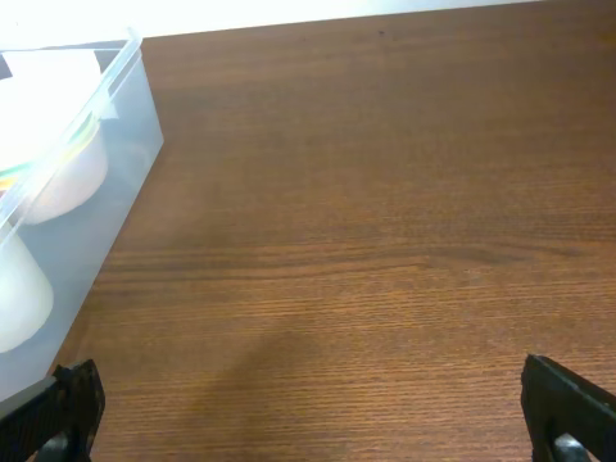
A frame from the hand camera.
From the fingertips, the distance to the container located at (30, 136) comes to 32cm.
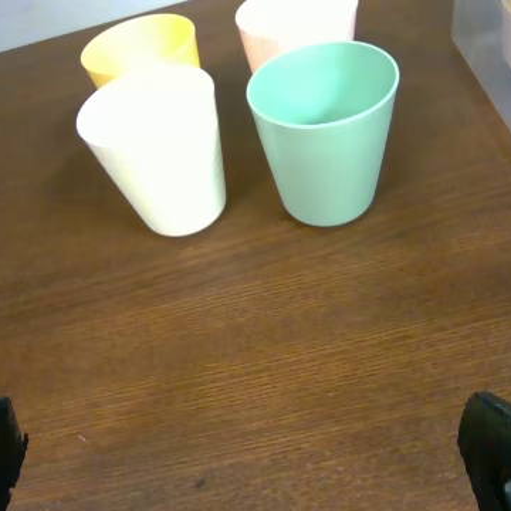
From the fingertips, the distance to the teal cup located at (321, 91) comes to 23cm.
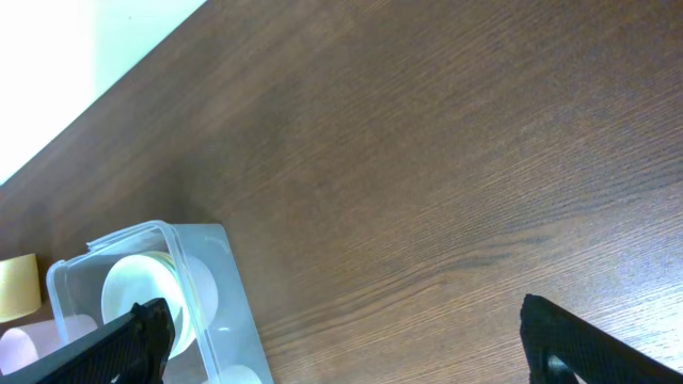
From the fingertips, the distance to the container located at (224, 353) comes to 29cm.
